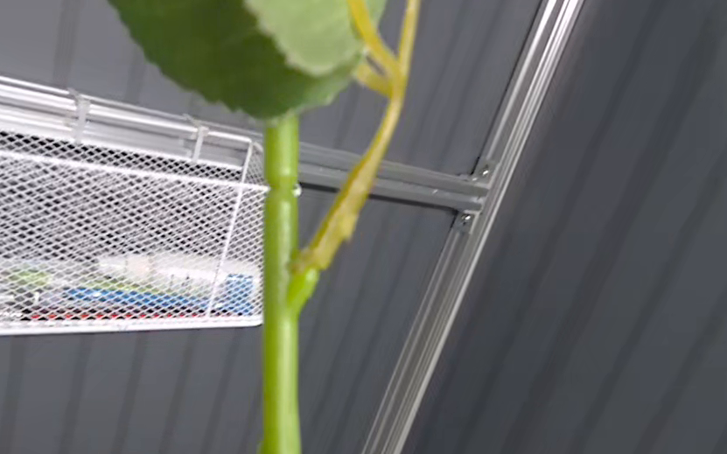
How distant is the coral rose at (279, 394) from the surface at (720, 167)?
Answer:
Around 66.1 centimetres, point to point.
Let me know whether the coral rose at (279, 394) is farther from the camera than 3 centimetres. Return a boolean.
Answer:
True
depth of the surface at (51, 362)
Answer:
Looks like 48.4 centimetres.
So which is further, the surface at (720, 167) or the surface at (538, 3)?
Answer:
It's the surface at (538, 3).
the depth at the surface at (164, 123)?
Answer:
It's roughly 45.3 centimetres from the lens.
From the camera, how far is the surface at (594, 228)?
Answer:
Somewhere near 71.0 centimetres.
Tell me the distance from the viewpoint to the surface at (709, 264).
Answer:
It's roughly 63.1 centimetres from the lens.
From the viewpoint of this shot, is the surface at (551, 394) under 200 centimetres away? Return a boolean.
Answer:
True
